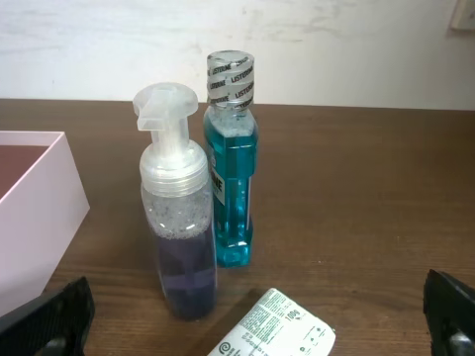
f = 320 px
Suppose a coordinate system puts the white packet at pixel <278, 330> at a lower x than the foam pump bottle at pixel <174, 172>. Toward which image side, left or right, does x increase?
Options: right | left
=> left
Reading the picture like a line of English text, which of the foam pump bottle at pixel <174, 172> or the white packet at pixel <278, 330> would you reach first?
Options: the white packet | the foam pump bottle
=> the foam pump bottle
